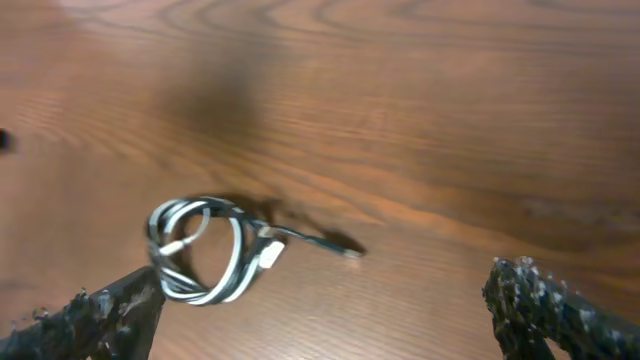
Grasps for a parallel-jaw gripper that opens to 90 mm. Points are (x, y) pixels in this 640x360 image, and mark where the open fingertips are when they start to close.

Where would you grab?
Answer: [[213, 229], [255, 203]]

